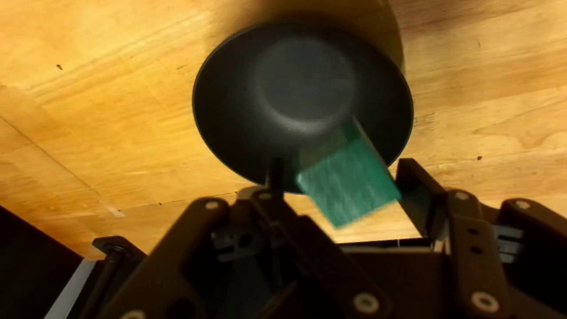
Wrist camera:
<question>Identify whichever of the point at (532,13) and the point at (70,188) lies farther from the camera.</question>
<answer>the point at (70,188)</answer>
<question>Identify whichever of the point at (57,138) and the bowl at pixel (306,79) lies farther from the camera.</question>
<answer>the point at (57,138)</answer>
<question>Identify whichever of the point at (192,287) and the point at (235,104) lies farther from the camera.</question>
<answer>the point at (235,104)</answer>
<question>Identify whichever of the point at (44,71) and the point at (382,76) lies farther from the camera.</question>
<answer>the point at (44,71)</answer>
